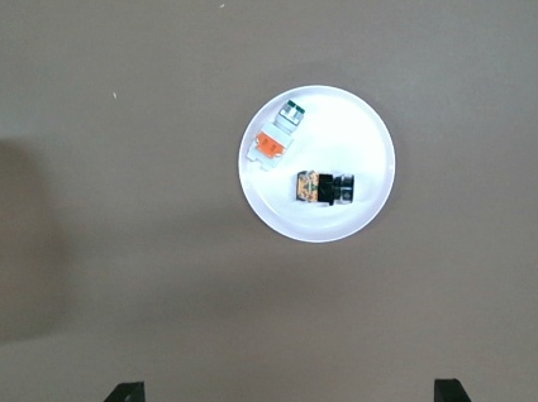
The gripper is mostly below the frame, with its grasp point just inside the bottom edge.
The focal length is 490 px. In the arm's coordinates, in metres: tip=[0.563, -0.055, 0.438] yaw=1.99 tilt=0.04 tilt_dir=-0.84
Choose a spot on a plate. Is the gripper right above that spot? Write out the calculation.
Plate: pixel (339, 137)
Where the gripper would land: (324, 214)
Offset right in the image ≈ 0.018 m
Offset up in the image ≈ 0.093 m
Image right, in the arm's axes = (cos(yaw), sin(yaw)) = (cos(1.99), sin(1.99)) = (-0.407, 0.913)
Image up, in the arm's axes = (-sin(yaw), cos(yaw)) = (-0.913, -0.407)
Move = offset right × image right + offset up × image up = 0.018 × (-0.407, 0.913) + 0.093 × (-0.913, -0.407) = (-0.092, -0.021) m
Goal = tip + move = (0.563, -0.055) + (-0.092, -0.021) = (0.471, -0.076) m
Length of the move = √((-0.092)² + (-0.021)²) = 0.094 m
Lined up (within 0.02 m)? 0.094 ≥ 0.02, so no
